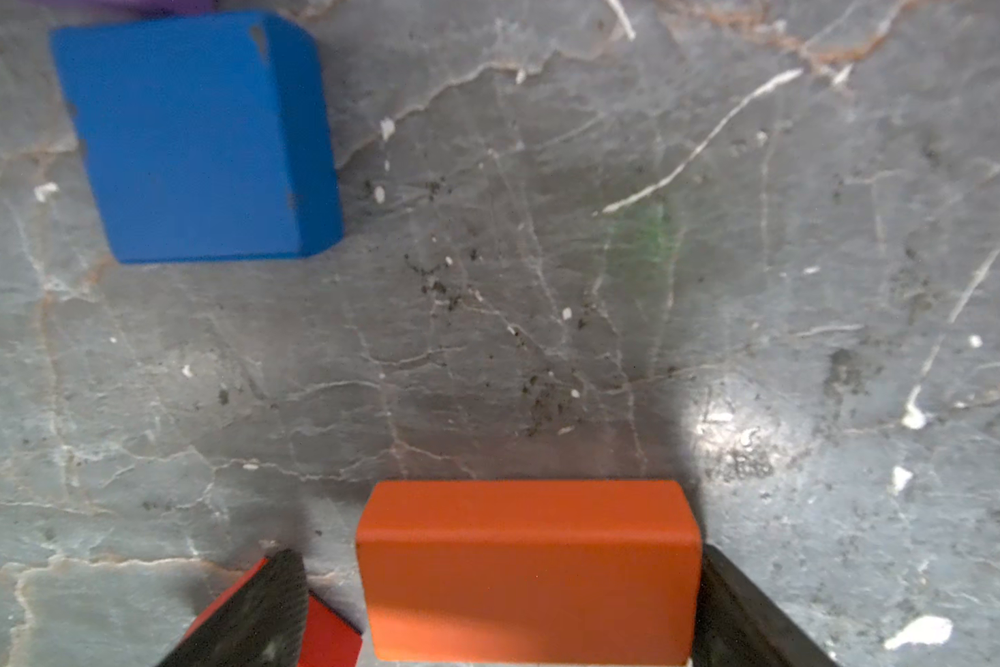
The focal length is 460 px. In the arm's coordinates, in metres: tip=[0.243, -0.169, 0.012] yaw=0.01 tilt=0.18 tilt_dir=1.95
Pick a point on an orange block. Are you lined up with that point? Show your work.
Orange block: at (505, 569)
Spot straight below the gripper: (489, 584)
Gap right in the image ≈ 0.003 m
Gap up in the image ≈ 0.014 m
Image right, in the arm's axes = (cos(yaw), sin(yaw)) = (cos(0.01), sin(0.01)) = (1.000, 0.010)
Image up, in the arm's axes = (-sin(yaw), cos(yaw)) = (-0.010, 1.000)
Move = gap right × image right + gap up × image up = 0.003 × (1.000, 0.010) + 0.014 × (-0.010, 1.000) = (0.003, 0.014) m
New position = tip + move = (0.243, -0.169) + (0.003, 0.014) = (0.246, -0.155) m
Distance to move = √(0.003² + 0.014²) = 0.014 m
Lined up (within 0.02 m)? 0.014 < 0.02, so yes
